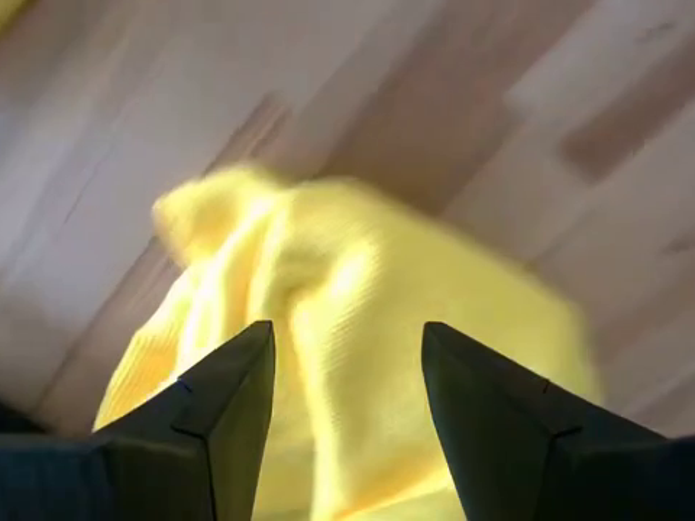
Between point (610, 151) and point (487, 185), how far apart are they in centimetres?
4.0

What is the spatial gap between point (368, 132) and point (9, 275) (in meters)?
0.14

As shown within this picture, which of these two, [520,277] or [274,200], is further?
[520,277]

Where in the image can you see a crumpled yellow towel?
(351,348)

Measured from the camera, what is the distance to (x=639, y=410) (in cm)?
19.8

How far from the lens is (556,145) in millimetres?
157

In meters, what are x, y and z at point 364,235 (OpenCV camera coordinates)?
(0.005, -0.007, 0.140)

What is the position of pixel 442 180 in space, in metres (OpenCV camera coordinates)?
(0.031, -0.027, 0.160)

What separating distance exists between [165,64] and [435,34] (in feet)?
0.27

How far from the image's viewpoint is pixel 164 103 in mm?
147

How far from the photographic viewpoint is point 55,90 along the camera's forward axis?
14.4 cm

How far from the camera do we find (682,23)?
0.14 m

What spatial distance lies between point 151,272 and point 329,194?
0.249 ft

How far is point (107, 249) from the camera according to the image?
165 millimetres

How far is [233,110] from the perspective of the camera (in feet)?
0.49

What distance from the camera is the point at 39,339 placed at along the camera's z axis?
0.18 m

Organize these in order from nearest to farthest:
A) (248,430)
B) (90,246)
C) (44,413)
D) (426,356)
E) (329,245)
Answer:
(248,430) < (426,356) < (329,245) < (90,246) < (44,413)

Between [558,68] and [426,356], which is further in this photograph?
[558,68]
